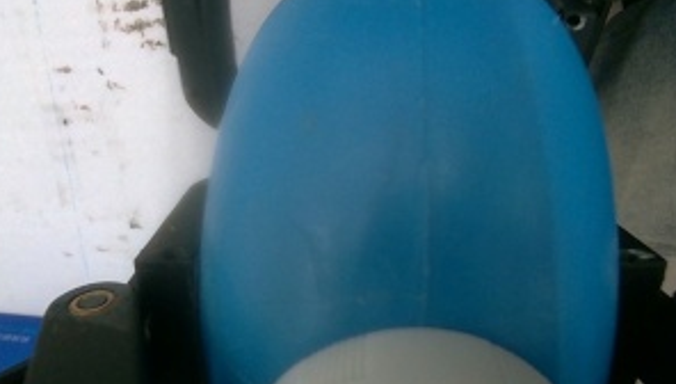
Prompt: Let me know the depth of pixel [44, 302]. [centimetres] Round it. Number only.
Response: 35

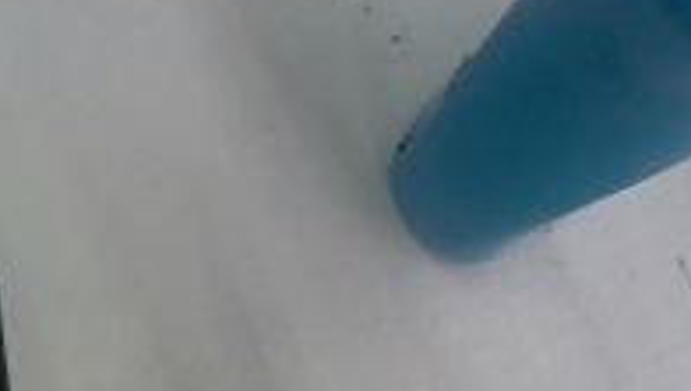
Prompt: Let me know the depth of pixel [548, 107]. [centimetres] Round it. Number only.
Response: 14

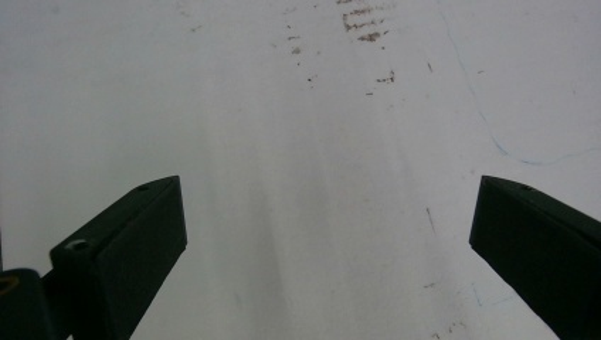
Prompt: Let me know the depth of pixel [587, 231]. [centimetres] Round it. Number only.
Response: 6

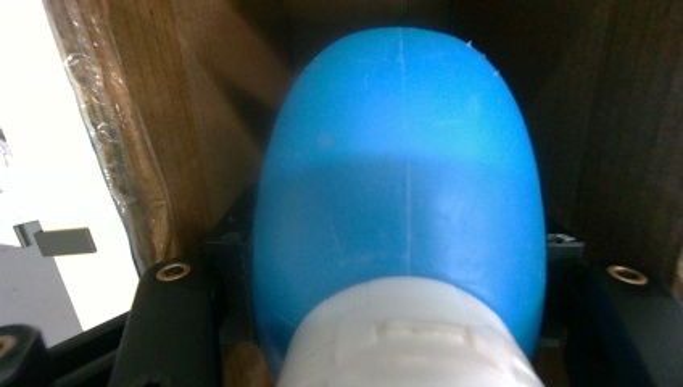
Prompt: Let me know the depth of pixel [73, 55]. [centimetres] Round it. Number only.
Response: 5

